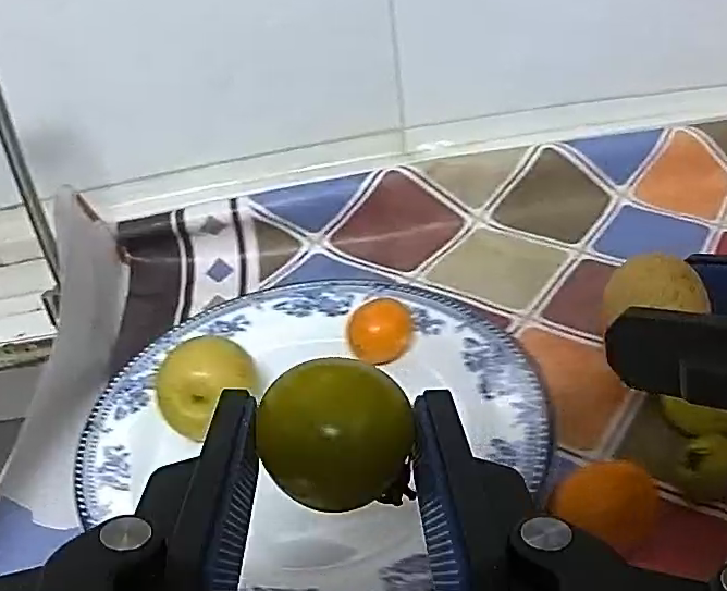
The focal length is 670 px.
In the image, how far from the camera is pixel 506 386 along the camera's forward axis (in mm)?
307

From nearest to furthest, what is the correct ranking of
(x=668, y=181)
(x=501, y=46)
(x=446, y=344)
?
(x=446, y=344)
(x=501, y=46)
(x=668, y=181)

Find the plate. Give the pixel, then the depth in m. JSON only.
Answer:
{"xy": [506, 371], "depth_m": 0.314}

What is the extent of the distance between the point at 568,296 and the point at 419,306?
0.089m

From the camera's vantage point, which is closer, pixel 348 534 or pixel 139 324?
pixel 348 534

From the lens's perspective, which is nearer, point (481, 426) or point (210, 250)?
point (481, 426)

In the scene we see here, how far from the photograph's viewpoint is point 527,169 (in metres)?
0.435

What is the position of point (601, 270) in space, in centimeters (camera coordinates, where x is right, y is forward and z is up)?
(14.4, 38.8, 1.3)

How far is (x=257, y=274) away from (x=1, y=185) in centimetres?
18.8

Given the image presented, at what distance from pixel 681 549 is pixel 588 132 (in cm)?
30.3

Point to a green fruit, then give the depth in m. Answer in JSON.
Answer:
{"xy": [334, 433], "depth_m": 0.110}

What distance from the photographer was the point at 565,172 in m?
0.437

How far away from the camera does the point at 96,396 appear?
33.3 cm

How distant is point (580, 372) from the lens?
32.3cm

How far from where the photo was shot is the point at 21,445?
10.85 inches

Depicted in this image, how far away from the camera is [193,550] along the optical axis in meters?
0.081

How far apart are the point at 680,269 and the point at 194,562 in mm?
127

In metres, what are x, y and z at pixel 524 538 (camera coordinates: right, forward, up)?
(0.021, 0.082, -0.032)

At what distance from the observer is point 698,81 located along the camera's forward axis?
0.457m
